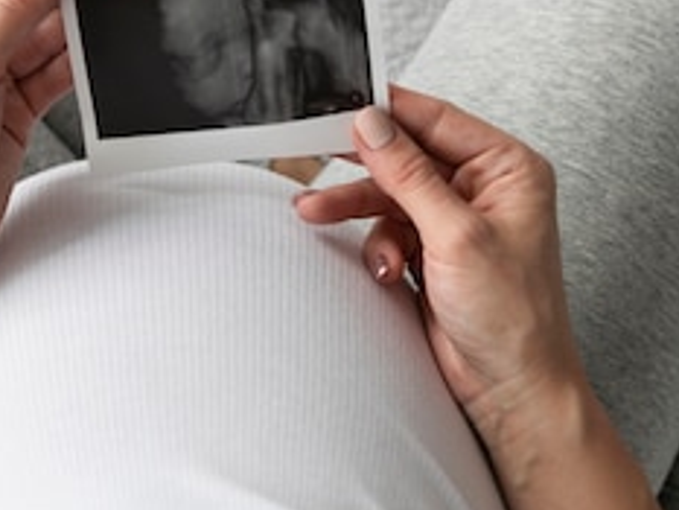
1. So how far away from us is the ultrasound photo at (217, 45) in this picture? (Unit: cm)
87.4 cm
